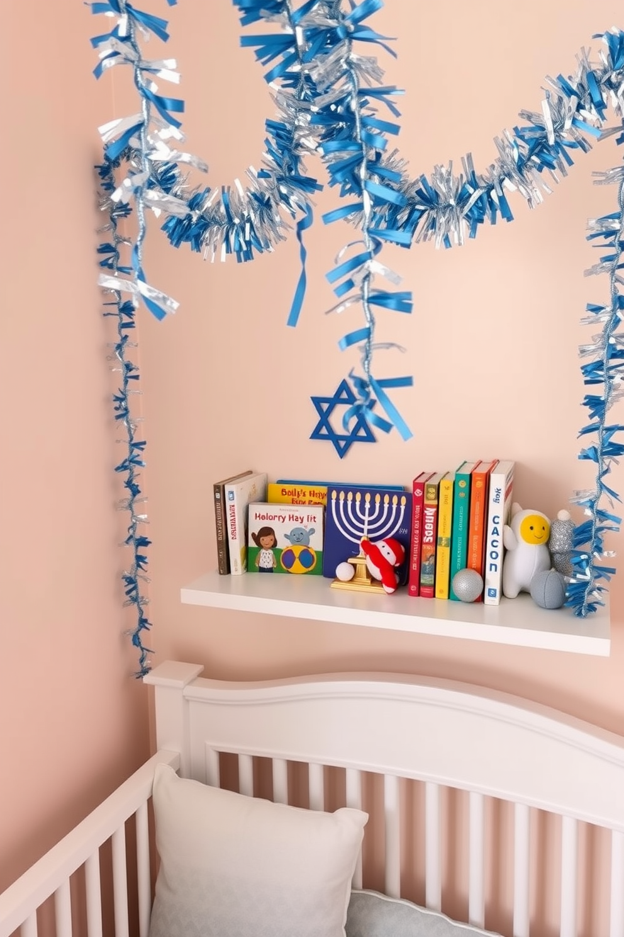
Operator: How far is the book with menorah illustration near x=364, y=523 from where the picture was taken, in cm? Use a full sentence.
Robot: Seen from the camera, the book with menorah illustration near x=364, y=523 lies at a depth of 187.3 cm.
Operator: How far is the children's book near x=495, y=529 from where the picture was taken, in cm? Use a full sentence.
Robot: Seen from the camera, the children's book near x=495, y=529 lies at a depth of 173.1 cm.
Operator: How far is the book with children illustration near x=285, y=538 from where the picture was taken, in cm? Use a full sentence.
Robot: Seen from the camera, the book with children illustration near x=285, y=538 lies at a depth of 193.3 cm.
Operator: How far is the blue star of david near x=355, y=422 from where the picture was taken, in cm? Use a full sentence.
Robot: Seen from the camera, the blue star of david near x=355, y=422 lies at a depth of 197.2 cm.
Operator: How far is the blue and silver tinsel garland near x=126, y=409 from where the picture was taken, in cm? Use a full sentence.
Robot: Seen from the camera, the blue and silver tinsel garland near x=126, y=409 lies at a depth of 199.5 cm.
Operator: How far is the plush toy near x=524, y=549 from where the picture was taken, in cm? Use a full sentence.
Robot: Seen from the camera, the plush toy near x=524, y=549 lies at a depth of 174.9 cm.
